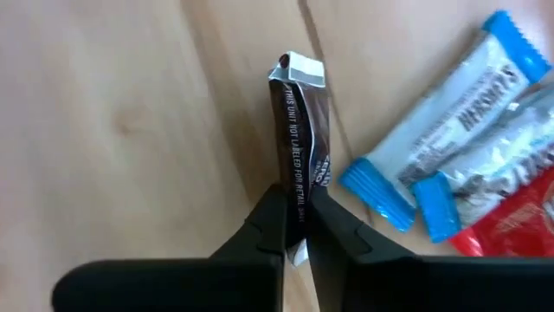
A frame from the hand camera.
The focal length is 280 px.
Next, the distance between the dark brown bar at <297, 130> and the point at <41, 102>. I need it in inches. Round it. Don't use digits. four inches
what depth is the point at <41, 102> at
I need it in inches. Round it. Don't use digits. four inches
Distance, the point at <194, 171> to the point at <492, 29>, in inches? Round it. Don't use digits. five inches
